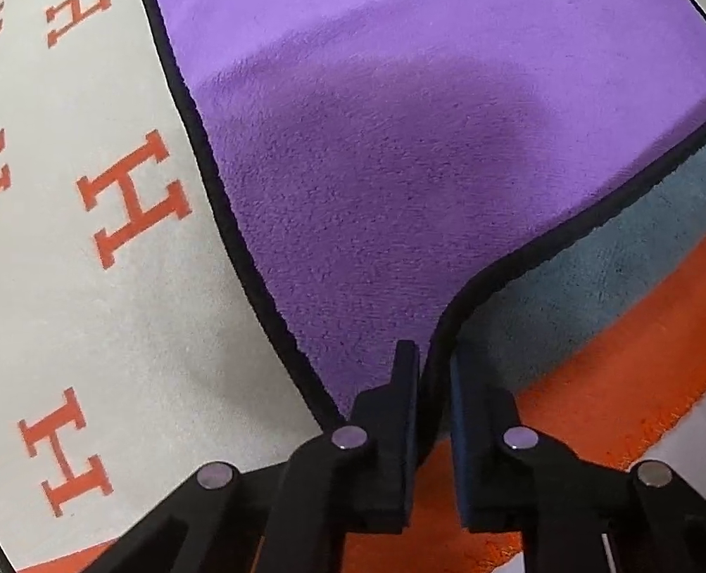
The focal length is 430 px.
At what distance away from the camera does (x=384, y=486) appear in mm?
74

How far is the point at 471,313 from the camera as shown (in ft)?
0.437

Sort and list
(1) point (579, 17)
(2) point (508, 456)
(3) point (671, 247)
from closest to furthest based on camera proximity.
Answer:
(2) point (508, 456), (3) point (671, 247), (1) point (579, 17)

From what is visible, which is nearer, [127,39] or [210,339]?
[210,339]

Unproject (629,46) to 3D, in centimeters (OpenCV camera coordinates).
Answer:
(13.2, -11.8, 15.6)

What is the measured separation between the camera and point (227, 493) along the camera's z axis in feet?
0.230

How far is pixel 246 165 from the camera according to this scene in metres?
0.154

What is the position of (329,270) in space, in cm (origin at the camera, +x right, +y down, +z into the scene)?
(-0.8, -0.5, 14.7)

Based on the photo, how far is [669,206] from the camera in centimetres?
13.8

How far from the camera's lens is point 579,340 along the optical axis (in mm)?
136

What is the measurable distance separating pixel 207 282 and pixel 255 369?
0.036 m

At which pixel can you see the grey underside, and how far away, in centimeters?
(625, 253), 13.7 centimeters

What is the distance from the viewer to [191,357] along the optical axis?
0.490ft

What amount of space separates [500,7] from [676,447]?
0.213 metres

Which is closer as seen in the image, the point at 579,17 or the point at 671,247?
the point at 671,247

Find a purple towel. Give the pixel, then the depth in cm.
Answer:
(398, 49), 15.8 cm

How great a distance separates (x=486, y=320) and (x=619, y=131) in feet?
0.342

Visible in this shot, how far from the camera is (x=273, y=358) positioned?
0.148 metres

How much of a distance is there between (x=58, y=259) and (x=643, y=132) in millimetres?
262
